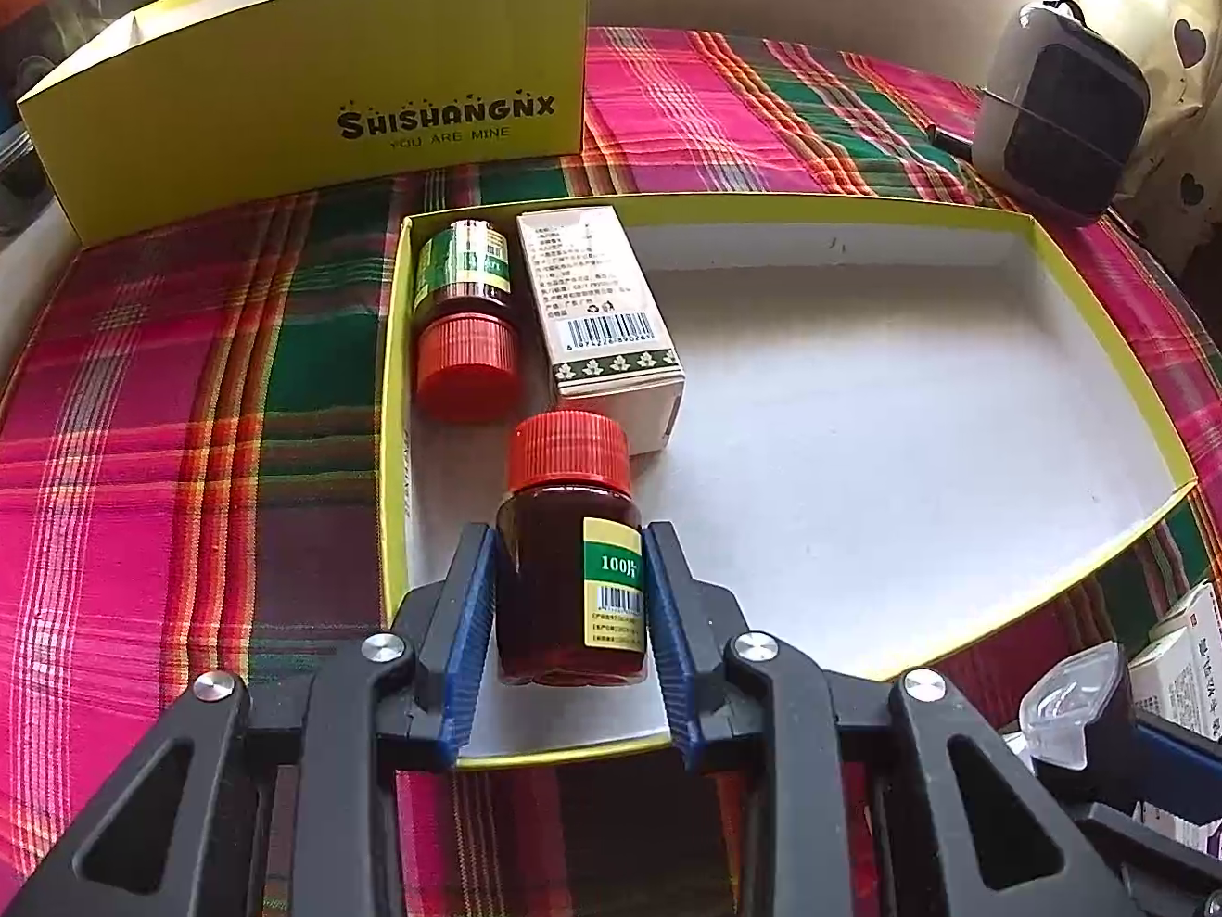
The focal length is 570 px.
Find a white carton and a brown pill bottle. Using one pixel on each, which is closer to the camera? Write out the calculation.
White carton: at (613, 360), depth ≈ 13.3 cm
Brown pill bottle: at (572, 623), depth ≈ 9.5 cm
Depths: 9.5 < 13.3
Closer to the camera: brown pill bottle
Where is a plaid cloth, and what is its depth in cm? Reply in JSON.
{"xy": [170, 510], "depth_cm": 14.0}
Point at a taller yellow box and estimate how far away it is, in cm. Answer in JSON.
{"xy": [423, 50], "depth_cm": 19.2}
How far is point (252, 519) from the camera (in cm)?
14.1
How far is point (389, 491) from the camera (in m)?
0.115
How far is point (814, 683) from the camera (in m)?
0.068
